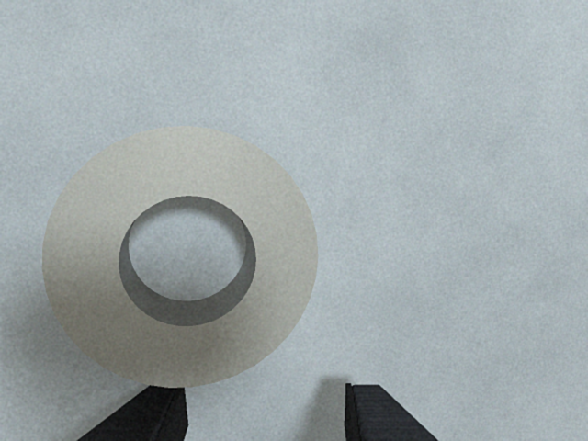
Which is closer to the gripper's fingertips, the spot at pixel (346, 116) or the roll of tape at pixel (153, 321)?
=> The roll of tape.
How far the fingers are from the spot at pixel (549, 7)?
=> Approximately 14.8 centimeters.
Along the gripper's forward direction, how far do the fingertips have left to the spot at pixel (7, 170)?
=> Approximately 0.8 centimeters.
